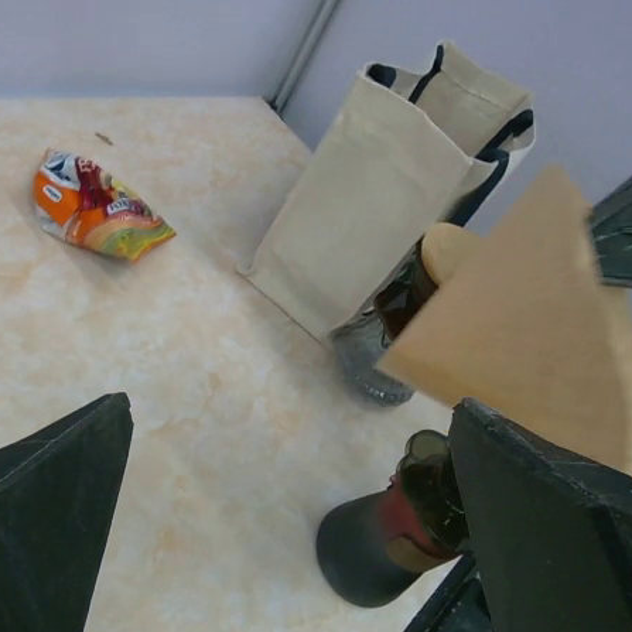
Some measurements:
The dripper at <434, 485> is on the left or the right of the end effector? right
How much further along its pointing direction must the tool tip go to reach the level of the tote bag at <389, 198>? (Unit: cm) 35.7 centimetres
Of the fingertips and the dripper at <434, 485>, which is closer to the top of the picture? the fingertips
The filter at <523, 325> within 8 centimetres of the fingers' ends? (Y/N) N
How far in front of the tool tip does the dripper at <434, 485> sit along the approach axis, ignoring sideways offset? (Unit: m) 0.086 metres
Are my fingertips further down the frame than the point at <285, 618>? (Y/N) N
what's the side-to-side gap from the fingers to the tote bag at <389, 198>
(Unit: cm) right: 9.6 centimetres
